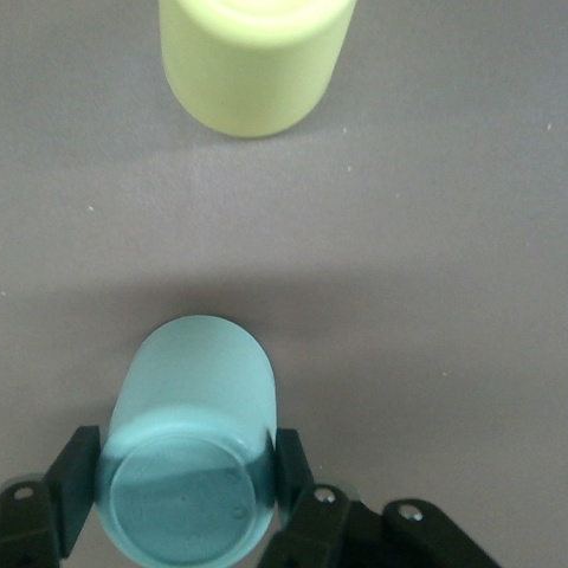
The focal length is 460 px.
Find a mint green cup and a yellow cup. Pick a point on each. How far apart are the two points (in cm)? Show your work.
Mint green cup: pixel (185, 470), depth ~ 13.0 cm
Yellow cup: pixel (250, 64), depth ~ 13.6 cm
Offset in the image plane ~ 12.0 cm
Depth offset = 13.6 - 13.0 = 0.6 cm
Total distance = sqrt(offset in the image plane**2 + depth offset**2) = sqrt(12.0**2 + 0.6**2) = 12.0 cm
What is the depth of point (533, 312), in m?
0.21
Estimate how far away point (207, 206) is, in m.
0.21
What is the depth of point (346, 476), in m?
0.22
